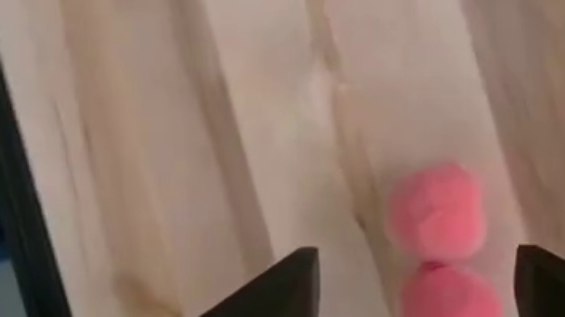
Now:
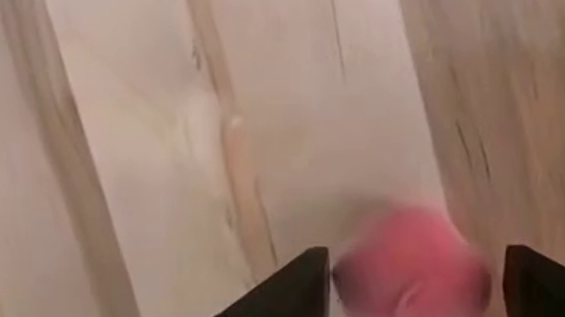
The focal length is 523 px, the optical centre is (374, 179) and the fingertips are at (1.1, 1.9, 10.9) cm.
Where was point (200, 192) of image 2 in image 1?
[317, 143]
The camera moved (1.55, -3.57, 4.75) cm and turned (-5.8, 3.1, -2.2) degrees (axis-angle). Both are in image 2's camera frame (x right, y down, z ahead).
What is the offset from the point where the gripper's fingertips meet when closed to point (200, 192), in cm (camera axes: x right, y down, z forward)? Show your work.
In image 1: (317, 143)
Lens distortion: small
Without the rotation = (317, 143) rotated by (5.8, -3.1, 2.2) degrees = (290, 86)
Disparity in y = 86 − 192 = -106 px
Pixels from centre = 86 − 179 = -93 px
Depth = (focal length × move down − pixels from centre × move ahead) / disparity = (523 × (-3.57) − (-93) × 4.75) / (-106) = (-1867.11 − (-441.75)) / (-106) = -1425.36 / (-106) = 13.4 cm
Right of the camera = (x − centre x) × depth / focal length = (200 − 374) × 13.4 / 523 = -4.5 cm
Down from the camera = (y − centre y) × depth / focal length = (192 − 179) × 13.4 / 523 = 0.3 cm
From the fingertips = (right, down, depth) − fingertips = (-4.5, 0.3, 13.4) − (1.1, 1.9, 10.9) = (-5.6, -1.6, 2.5) cm
Would the fingertips close on that exact spot? no
